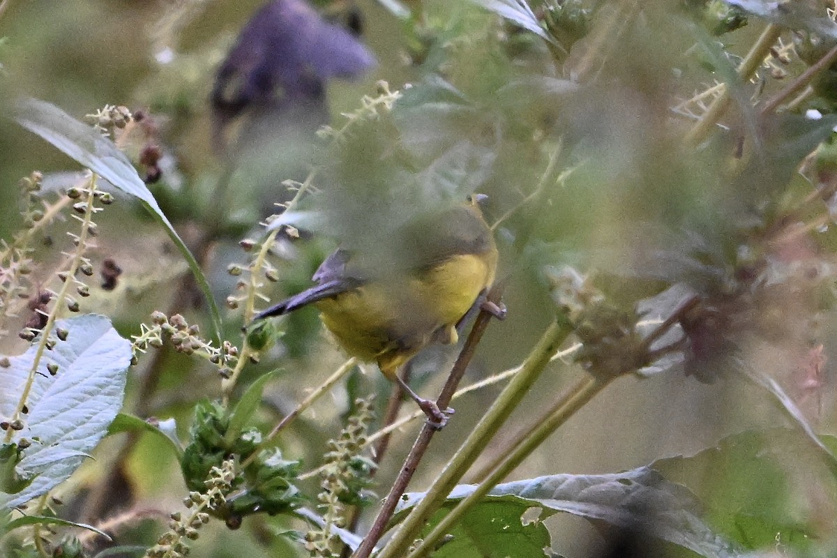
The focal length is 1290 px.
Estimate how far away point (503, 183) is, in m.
0.35
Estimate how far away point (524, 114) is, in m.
0.34
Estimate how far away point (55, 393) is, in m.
0.52
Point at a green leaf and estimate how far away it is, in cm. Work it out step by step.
Pixel: (107, 169)
Endpoints: (35, 99), (219, 341)
Span in pixels = sqrt((219 - 35)**2 + (341 - 99)**2) = 304 px
Actual span ~ 9.7 cm
Distance = focal length * actual span / span in pixels = 1290 * 9.7 / 304 = 41.2 cm
